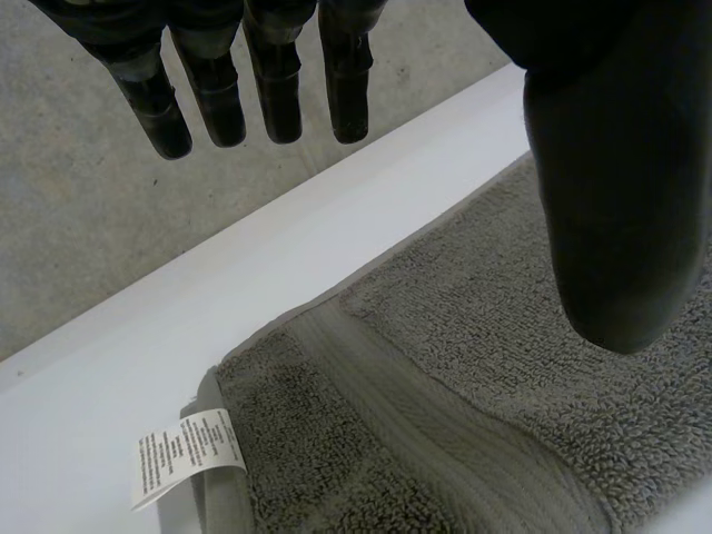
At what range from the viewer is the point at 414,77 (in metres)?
0.726

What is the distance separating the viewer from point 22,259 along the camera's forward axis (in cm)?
52.4

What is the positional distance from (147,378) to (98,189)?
32.0 centimetres

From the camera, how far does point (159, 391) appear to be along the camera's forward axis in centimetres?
31.6

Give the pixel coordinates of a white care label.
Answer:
[187, 457]

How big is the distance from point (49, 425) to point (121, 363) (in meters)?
0.068

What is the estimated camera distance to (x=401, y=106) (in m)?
0.727

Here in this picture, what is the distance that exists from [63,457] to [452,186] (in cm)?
37.7

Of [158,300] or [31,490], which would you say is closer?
[31,490]

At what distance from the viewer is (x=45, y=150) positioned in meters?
0.509

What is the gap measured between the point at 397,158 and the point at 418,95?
0.231 m

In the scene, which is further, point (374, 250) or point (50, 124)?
point (50, 124)

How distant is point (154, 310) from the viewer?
18.11 inches

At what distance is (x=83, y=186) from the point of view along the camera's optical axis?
53.6 cm

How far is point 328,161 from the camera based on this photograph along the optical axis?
0.687m

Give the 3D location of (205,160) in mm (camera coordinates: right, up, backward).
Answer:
(-209, 151, -598)

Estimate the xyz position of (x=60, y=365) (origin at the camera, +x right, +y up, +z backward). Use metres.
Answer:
(-0.301, -0.096, -0.439)

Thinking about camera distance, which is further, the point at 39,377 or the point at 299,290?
the point at 39,377
